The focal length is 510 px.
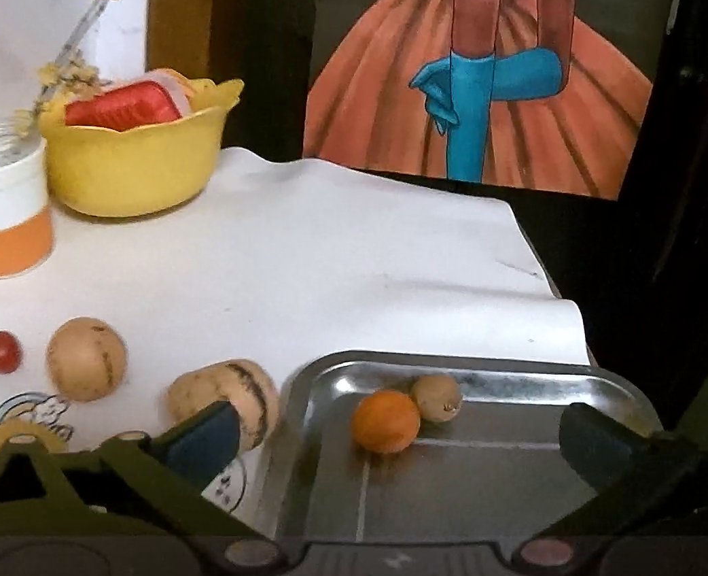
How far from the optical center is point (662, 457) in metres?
0.080

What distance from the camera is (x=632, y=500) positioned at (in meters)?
0.066

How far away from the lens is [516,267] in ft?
1.382

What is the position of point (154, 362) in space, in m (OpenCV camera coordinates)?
(-0.119, 0.044, 0.281)

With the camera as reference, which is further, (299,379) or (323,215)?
(323,215)

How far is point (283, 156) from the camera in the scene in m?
0.806

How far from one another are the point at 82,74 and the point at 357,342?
0.307 m

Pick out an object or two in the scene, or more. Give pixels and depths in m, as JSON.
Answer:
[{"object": "metal tray", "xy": [531, 377], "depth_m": 0.276}, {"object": "white-covered table", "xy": [327, 253], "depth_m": 0.410}]

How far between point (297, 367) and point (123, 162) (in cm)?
21.8

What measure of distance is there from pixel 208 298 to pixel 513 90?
0.636m

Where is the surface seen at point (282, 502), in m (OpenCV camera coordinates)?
(-0.032, 0.092, 0.204)

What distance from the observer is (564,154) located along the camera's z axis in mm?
814

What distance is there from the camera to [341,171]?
22.09 inches

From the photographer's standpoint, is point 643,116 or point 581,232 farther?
point 581,232

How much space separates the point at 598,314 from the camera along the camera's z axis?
1023 millimetres

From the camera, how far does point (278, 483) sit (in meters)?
0.212

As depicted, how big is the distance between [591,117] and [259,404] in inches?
31.46

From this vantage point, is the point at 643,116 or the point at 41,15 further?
the point at 643,116
